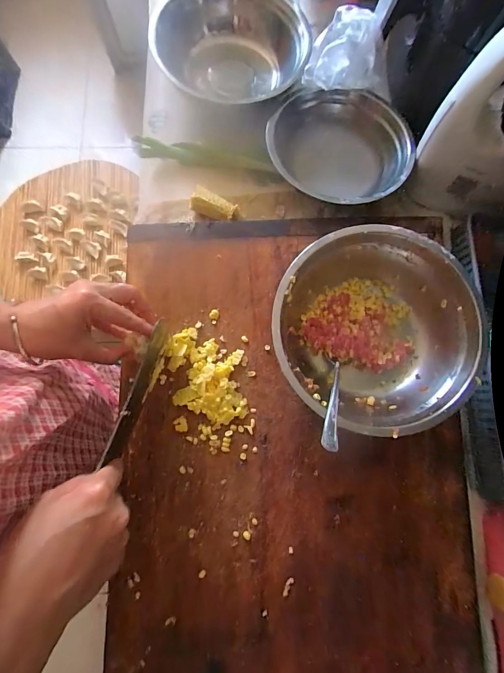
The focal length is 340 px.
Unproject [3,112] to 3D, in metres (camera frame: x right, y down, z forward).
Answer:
(-0.969, -0.870, 1.320)

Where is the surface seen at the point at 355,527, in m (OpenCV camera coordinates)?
(0.113, 0.207, 0.368)

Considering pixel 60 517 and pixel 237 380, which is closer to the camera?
pixel 60 517

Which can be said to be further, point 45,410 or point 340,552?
point 340,552

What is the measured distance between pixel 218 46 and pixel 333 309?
436mm

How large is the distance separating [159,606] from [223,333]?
0.968 feet

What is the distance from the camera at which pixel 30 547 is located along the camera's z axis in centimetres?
21.2

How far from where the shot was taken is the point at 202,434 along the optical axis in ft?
1.256

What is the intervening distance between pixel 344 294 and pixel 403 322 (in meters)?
0.076

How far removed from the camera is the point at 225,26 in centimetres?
47.7

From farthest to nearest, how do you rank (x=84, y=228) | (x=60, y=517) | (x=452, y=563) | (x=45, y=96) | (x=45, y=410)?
(x=45, y=96), (x=84, y=228), (x=452, y=563), (x=45, y=410), (x=60, y=517)

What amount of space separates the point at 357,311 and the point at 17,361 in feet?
1.209

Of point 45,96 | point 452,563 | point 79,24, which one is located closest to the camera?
point 452,563

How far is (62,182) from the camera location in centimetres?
98.0

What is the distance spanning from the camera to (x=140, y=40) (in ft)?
5.187

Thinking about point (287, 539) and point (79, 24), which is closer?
point (287, 539)

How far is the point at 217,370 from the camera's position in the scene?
0.382m

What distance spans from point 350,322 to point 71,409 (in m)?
0.301

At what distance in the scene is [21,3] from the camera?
1.460 m

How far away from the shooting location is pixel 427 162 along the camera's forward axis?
415 millimetres

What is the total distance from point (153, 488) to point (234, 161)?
0.435m

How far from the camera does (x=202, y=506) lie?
1.214 ft

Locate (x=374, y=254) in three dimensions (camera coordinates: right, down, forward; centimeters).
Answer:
(13.8, -9.2, 38.1)
